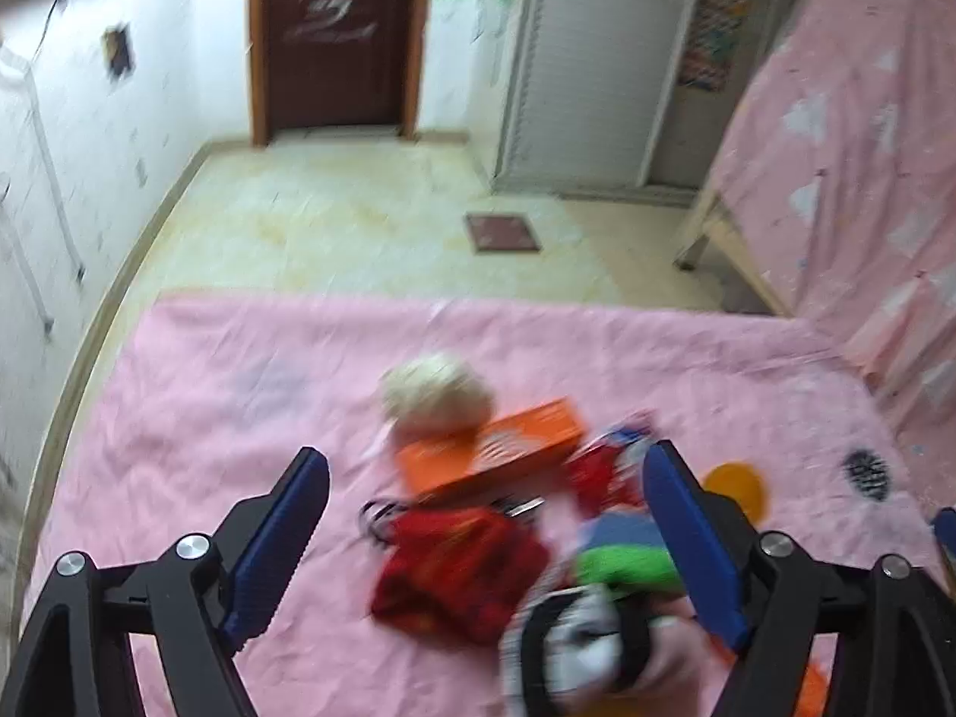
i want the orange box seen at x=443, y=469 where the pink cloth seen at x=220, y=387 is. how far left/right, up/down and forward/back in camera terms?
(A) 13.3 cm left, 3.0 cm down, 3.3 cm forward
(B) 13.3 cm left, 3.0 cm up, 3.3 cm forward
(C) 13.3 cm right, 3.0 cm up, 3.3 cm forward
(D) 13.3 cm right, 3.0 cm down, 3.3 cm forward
B

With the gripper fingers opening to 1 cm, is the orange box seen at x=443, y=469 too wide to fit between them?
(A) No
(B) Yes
B

